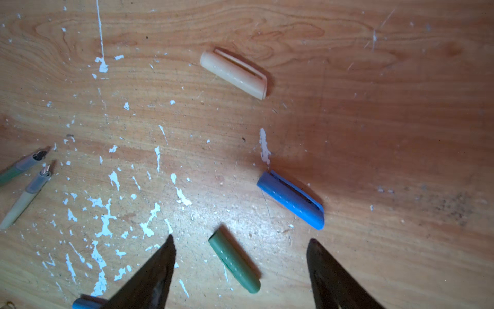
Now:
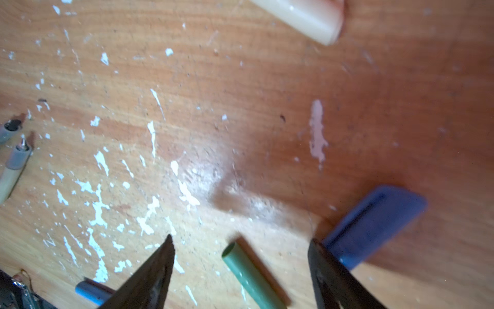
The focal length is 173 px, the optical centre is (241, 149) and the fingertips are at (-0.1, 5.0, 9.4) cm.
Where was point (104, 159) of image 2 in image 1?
[116, 177]
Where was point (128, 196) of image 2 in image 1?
[134, 205]
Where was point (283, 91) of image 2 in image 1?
[242, 124]
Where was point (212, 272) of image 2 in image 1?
[201, 261]
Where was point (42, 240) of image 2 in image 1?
[41, 262]
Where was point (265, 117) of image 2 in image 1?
[233, 139]
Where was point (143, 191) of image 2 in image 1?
[147, 199]
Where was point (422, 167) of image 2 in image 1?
[321, 163]
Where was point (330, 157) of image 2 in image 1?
[273, 161]
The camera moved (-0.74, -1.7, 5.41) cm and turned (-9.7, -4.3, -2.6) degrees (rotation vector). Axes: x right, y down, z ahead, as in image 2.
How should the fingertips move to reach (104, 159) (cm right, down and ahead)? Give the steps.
Match in image 1: (116, 177)
Lens distortion: small
With the camera's turn undone = (116, 177) rotated by (9.7, 4.3, 2.6) degrees = (135, 142)
Disparity in x = 135 - 104 = 31 px
Pixels from centre = 135 - 241 = -106 px
Depth = (focal length * move right - pixels from centre * move ahead) / disparity = (173 * (-0.74) - (-106) * 5.41) / 31 = (-128.02 - (-573.46)) / 31 = 445.44 / 31 = 14.4 cm
Right of the camera = (x - centre x) * depth / focal length = (104 - 241) * 14.4 / 173 = -11.4 cm
Down from the camera = (y - centre y) * depth / focal length = (159 - 149) * 14.4 / 173 = 0.8 cm
From the fingertips = (right, down, depth) - fingertips = (-11.4, 0.8, 14.4) - (-0.1, 5.0, 9.4) = (-11.3, -4.2, 5.0) cm
Is that point where the fingertips would close? no
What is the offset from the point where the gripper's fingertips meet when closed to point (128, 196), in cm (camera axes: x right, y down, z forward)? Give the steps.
Match in image 1: (134, 205)
Lens distortion: small
With the camera's turn undone = (134, 205) rotated by (9.7, 4.3, 2.6) degrees = (153, 168)
Disparity in y = 168 - 196 = -28 px
Pixels from centre = 168 - 149 = 19 px
Depth = (focal length * move down - pixels from centre * move ahead) / disparity = (173 * (-1.7) - 19 * 5.41) / (-28) = (-294.1 - 102.79) / (-28) = -396.89 / (-28) = 14.2 cm
Right of the camera ≈ -9.2 cm
Down from the camera ≈ 3.6 cm
From the fingertips = (right, down, depth) - fingertips = (-9.2, 3.6, 14.2) - (-0.1, 5.0, 9.4) = (-9.1, -1.4, 4.8) cm
Is that point where the fingertips would close? no
